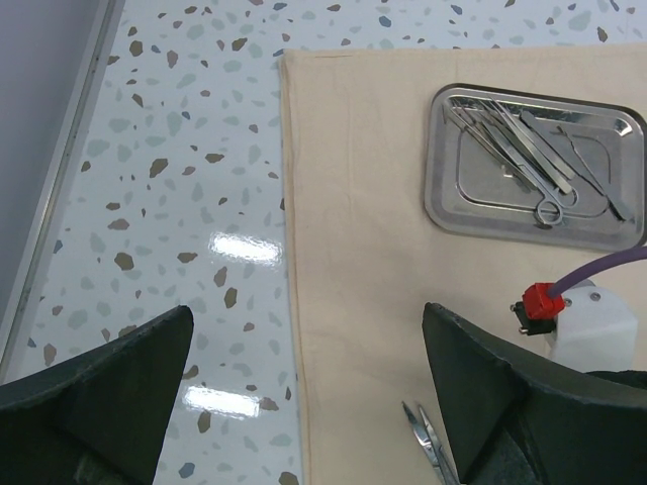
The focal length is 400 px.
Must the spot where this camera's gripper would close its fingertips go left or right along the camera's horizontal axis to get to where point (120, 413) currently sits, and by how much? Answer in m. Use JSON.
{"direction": "left", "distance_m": 0.043}

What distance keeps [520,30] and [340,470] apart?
516 millimetres

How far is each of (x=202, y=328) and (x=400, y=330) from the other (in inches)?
7.68

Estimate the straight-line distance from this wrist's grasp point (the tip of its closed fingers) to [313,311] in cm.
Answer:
24.6

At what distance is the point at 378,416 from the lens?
378mm

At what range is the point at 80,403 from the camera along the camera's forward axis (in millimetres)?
79

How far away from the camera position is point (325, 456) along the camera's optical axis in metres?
0.37

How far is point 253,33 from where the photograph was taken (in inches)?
17.13

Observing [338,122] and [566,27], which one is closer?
[338,122]

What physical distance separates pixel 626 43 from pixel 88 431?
2.013 ft

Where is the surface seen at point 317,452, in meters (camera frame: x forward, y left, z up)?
(0.370, 0.012, -0.195)

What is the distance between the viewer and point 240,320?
1.269 ft

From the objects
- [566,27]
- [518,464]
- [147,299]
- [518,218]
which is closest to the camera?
[518,464]

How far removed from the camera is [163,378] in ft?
0.39

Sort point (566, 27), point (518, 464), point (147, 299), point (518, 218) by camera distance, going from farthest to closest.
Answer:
point (566, 27) → point (518, 218) → point (147, 299) → point (518, 464)

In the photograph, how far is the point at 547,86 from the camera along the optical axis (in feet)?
1.46

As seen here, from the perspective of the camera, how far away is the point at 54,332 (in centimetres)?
37.7

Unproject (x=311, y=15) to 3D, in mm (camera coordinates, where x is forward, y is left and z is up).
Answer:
(443, 21, 261)

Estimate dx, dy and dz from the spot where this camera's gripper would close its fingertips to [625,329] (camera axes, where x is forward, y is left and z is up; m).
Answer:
(0.094, -0.192, -0.028)

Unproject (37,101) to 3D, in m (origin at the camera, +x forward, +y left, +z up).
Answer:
(0.403, 0.302, 0.149)

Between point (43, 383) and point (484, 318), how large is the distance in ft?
1.27

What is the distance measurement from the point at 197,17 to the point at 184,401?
0.41 metres

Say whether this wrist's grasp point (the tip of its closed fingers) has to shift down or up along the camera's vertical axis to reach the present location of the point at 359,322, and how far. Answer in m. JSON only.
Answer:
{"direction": "down", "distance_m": 0.052}

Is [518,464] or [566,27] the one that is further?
[566,27]

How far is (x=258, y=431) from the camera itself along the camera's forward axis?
14.62 inches

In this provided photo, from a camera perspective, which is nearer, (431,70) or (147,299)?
(147,299)

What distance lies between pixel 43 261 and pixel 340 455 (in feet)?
1.14
